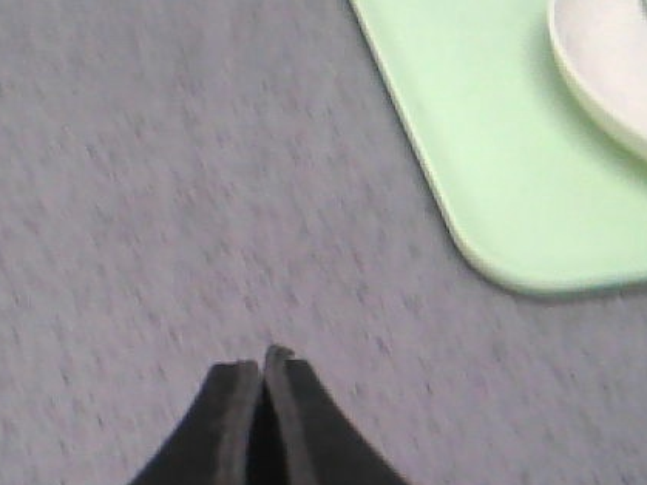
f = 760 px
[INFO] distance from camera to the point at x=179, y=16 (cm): 42
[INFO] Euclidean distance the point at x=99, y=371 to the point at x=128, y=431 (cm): 3
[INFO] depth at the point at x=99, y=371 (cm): 27
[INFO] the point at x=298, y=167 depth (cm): 35
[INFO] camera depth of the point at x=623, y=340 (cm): 30
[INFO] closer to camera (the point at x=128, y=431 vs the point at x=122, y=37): point at x=128, y=431
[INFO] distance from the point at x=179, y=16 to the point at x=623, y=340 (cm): 28
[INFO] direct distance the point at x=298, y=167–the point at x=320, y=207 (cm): 3
